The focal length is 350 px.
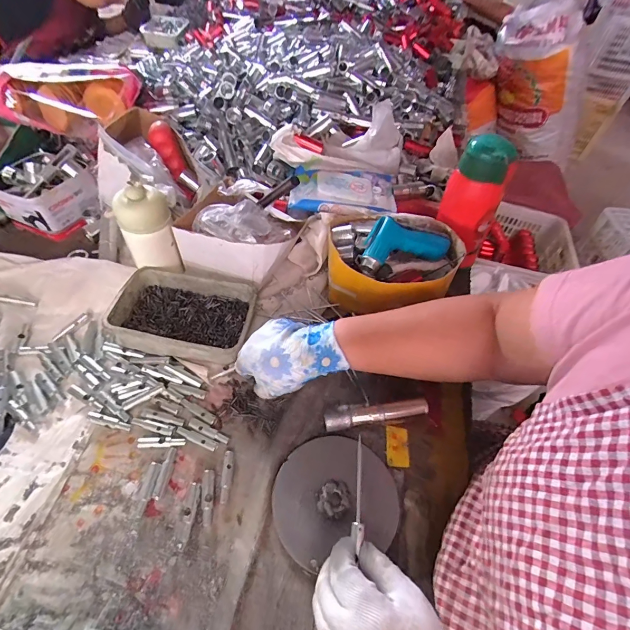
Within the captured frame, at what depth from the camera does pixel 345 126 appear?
731 mm

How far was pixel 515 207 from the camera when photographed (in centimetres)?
136.4

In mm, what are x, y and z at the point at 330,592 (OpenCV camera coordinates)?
(12, 212, 267)

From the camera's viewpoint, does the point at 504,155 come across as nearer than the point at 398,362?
No

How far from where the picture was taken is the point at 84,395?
0.418m

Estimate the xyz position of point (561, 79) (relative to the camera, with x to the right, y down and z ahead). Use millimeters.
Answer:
(1511, -1440, 2149)

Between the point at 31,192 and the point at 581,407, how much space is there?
2.523 feet

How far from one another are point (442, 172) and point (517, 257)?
78.5 centimetres

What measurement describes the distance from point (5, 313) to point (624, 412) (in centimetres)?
67.3

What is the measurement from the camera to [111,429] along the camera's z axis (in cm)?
40.1

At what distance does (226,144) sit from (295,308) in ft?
1.209

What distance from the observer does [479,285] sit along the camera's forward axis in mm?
907

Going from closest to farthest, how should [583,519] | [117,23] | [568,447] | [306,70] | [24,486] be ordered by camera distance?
[583,519] < [568,447] < [24,486] < [306,70] < [117,23]

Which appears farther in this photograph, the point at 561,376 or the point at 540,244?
the point at 540,244

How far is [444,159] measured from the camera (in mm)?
755

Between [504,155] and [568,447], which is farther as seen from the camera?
[504,155]

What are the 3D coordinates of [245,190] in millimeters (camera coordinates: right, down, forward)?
(-106, -190, 534)

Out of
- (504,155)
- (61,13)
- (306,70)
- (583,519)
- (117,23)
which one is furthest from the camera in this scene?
(117,23)

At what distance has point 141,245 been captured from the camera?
502 mm

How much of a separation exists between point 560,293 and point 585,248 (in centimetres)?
144.2

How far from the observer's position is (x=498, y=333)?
35.5 cm

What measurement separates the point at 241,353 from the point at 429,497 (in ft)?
0.828

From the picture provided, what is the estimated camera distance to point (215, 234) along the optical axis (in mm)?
480
